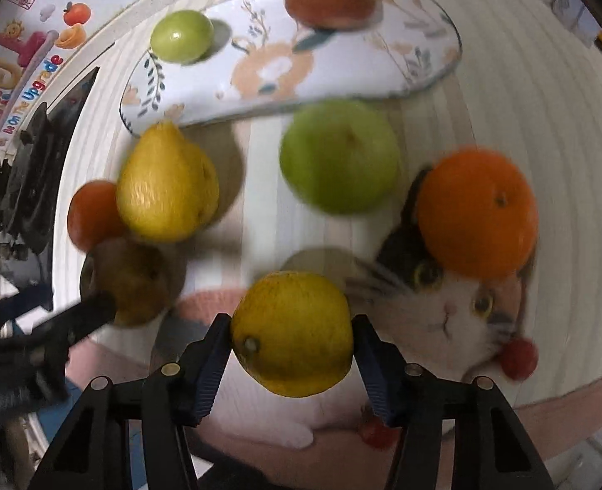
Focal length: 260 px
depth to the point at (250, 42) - 161 mm.
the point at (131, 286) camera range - 125 mm.
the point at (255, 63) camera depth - 156 mm.
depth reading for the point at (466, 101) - 125 mm.
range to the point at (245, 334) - 90 mm.
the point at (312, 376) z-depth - 86 mm.
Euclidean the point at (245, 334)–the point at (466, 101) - 188 mm.
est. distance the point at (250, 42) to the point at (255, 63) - 31 mm.
